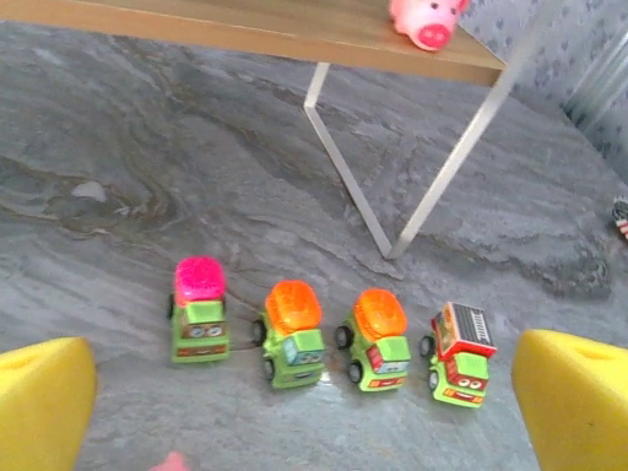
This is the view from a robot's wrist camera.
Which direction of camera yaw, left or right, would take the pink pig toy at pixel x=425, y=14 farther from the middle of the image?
left

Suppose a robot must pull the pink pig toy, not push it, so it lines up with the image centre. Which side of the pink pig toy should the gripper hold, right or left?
left

